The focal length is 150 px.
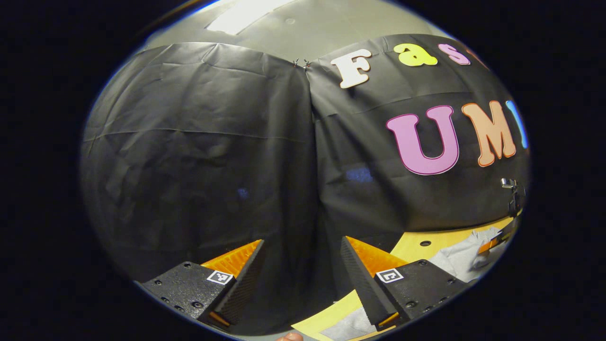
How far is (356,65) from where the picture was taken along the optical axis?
0.696 m

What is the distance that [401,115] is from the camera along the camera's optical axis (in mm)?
561

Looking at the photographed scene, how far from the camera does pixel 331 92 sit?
2.706 ft

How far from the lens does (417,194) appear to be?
1.783 feet

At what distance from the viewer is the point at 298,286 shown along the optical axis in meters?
0.504

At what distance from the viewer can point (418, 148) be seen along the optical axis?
529mm

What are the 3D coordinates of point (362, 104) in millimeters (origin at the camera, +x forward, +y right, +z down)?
(701, 324, -414)

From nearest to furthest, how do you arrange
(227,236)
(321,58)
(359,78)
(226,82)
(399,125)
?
(227,236) < (226,82) < (399,125) < (359,78) < (321,58)

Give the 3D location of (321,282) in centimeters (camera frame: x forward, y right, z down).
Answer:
(61.9, 10.6, 69.2)

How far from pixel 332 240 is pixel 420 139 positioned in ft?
2.436

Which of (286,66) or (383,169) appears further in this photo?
(286,66)

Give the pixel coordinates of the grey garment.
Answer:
[459,258]

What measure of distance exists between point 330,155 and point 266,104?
0.450 meters

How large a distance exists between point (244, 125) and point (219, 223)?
37.6 cm

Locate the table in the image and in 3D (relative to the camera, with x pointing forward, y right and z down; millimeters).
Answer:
(417, 244), at (443, 498, 354)

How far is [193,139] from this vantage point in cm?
34.5

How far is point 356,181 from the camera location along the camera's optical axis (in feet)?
2.395

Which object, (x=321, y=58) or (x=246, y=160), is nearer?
(x=246, y=160)

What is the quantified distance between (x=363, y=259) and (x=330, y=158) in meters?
0.749
